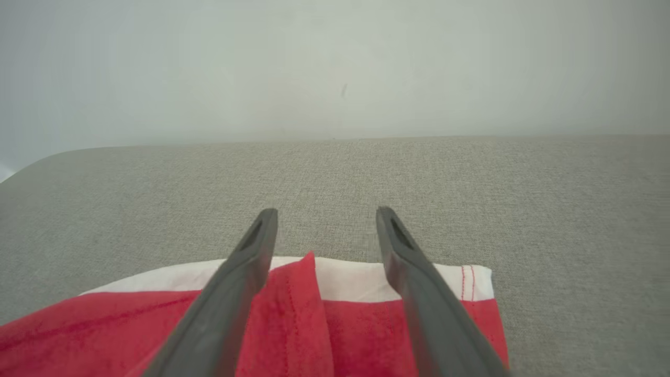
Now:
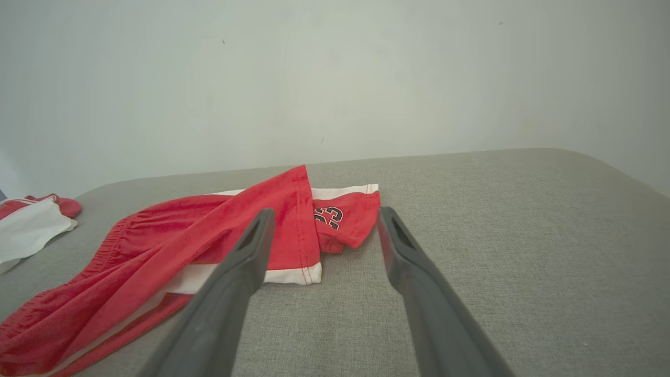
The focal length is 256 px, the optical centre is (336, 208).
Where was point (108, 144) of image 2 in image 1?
[56, 108]
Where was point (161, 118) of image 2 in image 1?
[104, 65]
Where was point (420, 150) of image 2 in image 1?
[515, 100]
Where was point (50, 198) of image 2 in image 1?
out of view
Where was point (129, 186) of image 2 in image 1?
[67, 185]
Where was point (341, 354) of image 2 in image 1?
out of view
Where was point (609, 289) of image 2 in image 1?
out of view
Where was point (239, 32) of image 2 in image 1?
out of view
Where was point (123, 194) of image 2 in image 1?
[51, 207]
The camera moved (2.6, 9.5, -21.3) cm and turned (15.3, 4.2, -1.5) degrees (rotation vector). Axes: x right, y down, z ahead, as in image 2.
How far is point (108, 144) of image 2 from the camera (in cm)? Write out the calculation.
Match in image 1: (56, 108)
Lens distortion: too large to triangulate
Estimated depth ≈ 73.0 cm
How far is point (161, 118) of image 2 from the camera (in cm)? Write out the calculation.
Match in image 1: (104, 65)
Lens distortion: too large to triangulate
Estimated depth ≈ 66.7 cm
